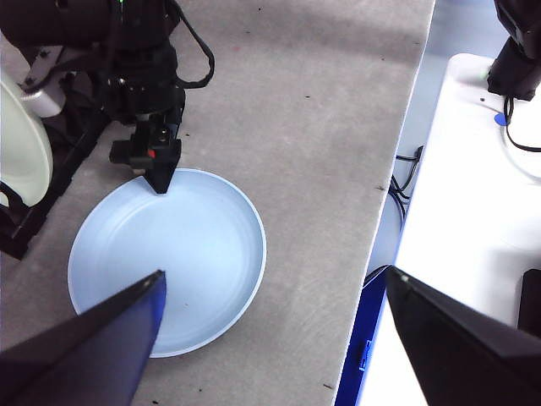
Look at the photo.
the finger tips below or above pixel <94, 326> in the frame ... above
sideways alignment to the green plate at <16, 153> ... 26.8 centimetres left
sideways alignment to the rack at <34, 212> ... 26.7 centimetres left
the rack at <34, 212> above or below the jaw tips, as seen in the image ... above
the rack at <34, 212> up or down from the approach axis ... down
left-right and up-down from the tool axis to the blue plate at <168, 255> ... 11.6 centimetres left, 12.4 centimetres down
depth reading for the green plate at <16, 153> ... 39.7 centimetres
